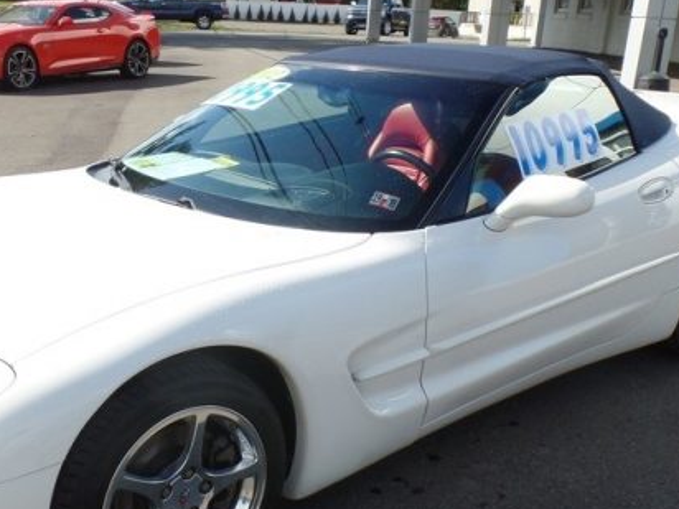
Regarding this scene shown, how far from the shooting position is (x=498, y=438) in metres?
3.46

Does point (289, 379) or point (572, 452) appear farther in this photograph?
point (572, 452)

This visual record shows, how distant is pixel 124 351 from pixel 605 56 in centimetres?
2477

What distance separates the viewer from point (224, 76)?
54.3 feet

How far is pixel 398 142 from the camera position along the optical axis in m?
3.12

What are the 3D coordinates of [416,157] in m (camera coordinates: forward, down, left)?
(3.06, -0.31, -0.25)

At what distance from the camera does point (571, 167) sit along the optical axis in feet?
11.5

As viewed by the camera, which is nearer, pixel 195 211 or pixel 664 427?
pixel 195 211

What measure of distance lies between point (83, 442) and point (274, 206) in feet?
3.69

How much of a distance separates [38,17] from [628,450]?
13311 millimetres

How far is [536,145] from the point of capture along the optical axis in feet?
11.0

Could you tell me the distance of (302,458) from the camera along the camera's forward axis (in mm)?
2557

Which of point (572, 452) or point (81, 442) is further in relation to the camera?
point (572, 452)

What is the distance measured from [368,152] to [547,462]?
128cm

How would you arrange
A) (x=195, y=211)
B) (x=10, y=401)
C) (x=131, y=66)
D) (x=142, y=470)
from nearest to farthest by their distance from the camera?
(x=10, y=401)
(x=142, y=470)
(x=195, y=211)
(x=131, y=66)

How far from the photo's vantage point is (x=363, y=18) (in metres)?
43.1

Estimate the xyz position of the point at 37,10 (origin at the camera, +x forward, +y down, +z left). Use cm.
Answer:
(1475, -393, 489)

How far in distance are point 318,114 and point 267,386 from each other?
47.9 inches

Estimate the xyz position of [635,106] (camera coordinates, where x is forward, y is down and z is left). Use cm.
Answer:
(397, -60, -121)

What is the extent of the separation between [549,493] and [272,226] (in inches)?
51.8

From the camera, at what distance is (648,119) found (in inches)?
157

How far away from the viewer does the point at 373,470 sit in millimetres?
3187

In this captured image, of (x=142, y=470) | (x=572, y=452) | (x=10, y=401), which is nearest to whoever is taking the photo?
(x=10, y=401)
